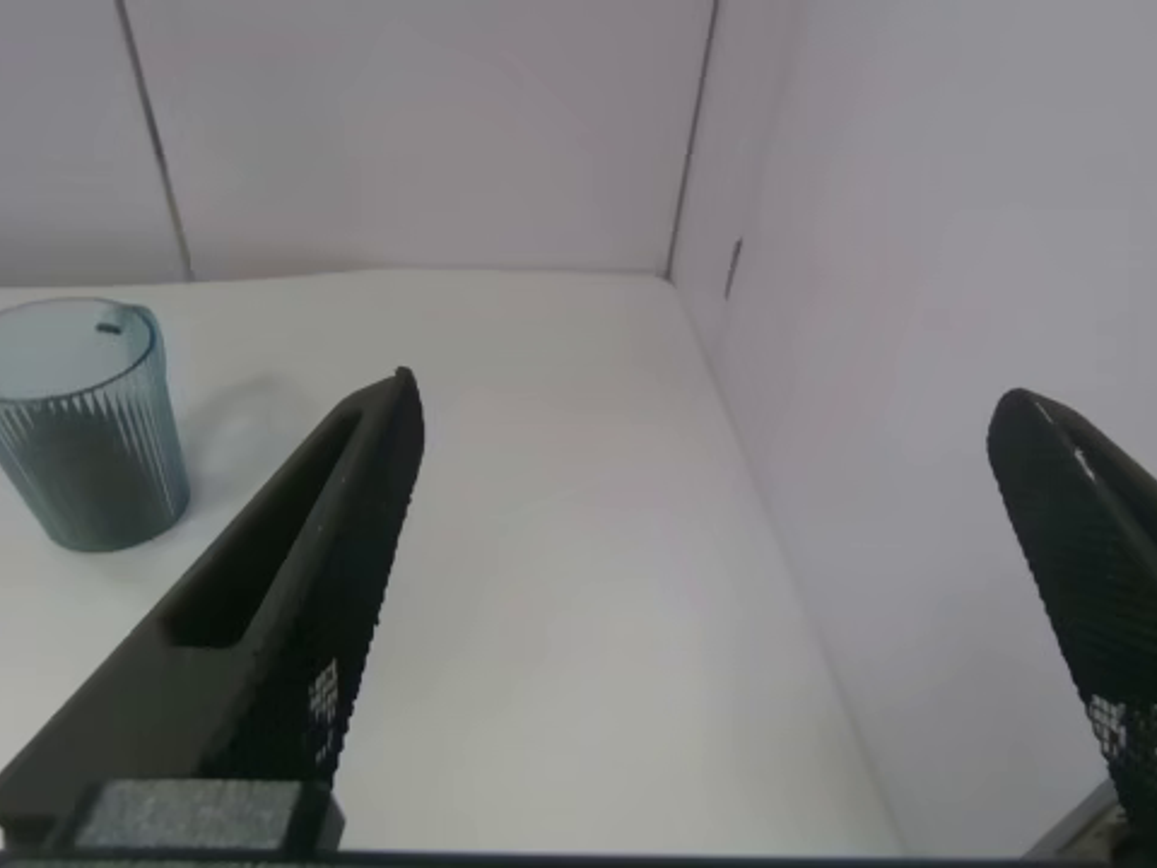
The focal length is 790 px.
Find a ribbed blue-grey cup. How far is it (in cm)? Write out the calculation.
Pixel: (56, 362)
Edges: (42, 303), (85, 550)
Apparent size = sqrt((85 - 42)**2 + (550 - 303)**2) = 251 px
Actual size ~ 12.8 cm
Distance = focal length * actual size / apparent size = 790 * 12.8 / 251 = 40.3 cm
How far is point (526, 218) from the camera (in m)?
0.664
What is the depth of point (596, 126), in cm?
62.7
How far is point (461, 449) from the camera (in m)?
0.506
